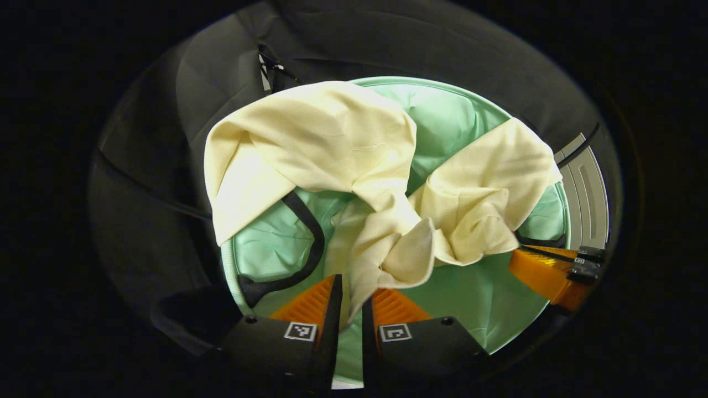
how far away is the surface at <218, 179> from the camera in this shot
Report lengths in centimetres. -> The depth is 9.5 cm.
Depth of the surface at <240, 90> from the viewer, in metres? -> Depth: 0.412 m.
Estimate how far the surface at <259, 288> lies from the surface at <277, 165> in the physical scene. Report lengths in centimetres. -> My estimate is 10.6 cm.
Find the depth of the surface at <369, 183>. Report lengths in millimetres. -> It's roughly 165 mm from the lens.
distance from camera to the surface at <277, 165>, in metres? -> 0.124 m.
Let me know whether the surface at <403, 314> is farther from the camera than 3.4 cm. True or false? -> True
